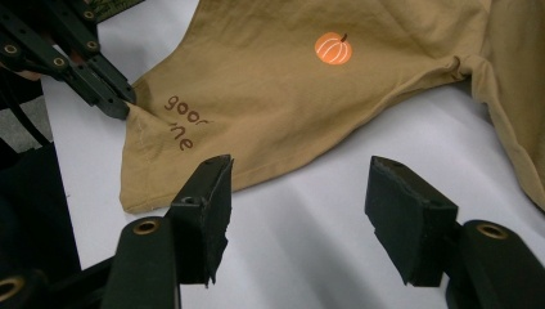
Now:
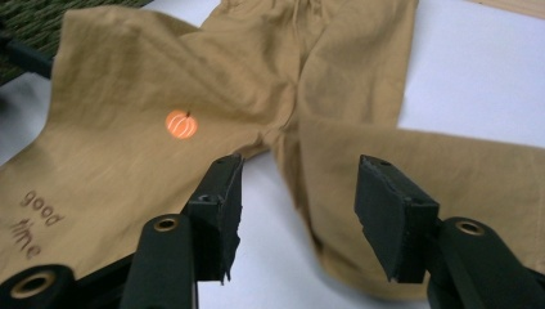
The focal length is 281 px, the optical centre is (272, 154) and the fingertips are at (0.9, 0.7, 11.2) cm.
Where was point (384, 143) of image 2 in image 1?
out of view
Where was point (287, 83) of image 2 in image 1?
[479, 9]
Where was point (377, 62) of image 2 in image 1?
out of view
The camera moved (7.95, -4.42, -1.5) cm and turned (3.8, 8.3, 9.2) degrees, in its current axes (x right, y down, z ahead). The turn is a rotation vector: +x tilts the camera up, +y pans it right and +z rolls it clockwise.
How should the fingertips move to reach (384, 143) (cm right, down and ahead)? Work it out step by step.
Match in image 1: out of view, so can't triangulate
Depth ≈ 18.2 cm
Right of the camera = (x − centre x) × depth / focal length = (384 − 272) × 18.2 / 281 = 7.3 cm
Down from the camera = (y − centre y) × depth / focal length = (143 − 154) × 18.2 / 281 = -0.7 cm
From the fingertips = (right, down, depth) − fingertips = (7.3, -0.7, 18.2) − (0.9, 0.7, 11.2) = (6.4, -1.4, 7.0) cm
Would closing now pinch that exact spot? no
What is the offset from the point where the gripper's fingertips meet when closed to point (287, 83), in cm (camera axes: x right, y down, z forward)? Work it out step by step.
Match in image 1: (479, 9)
Lens distortion: small
Corrected for the turn = (479, 9) rotated by (-3.8, -8.3, -9.2) degrees = (396, 18)
Disparity in x = 396 − 287 = 109 px
Pixels from centre = 396 − 272 = 124 px
Depth = (focal length × move right − pixels from centre × move ahead) / disparity = (281 × 7.95 − 124 × (-1.5)) / 109 = (2233.95 − (-186)) / 109 = 2419.95 / 109 = 22.2 cm
Right of the camera = (x − centre x) × depth / focal length = (287 − 272) × 22.2 / 281 = 1.2 cm
Down from the camera = (y − centre y) × depth / focal length = (83 − 154) × 22.2 / 281 = -5.6 cm
From the fingertips = (right, down, depth) − fingertips = (1.2, -5.6, 22.2) − (0.9, 0.7, 11.2) = (0.3, -6.3, 11.0) cm
Would closing now pinch that exact spot? no
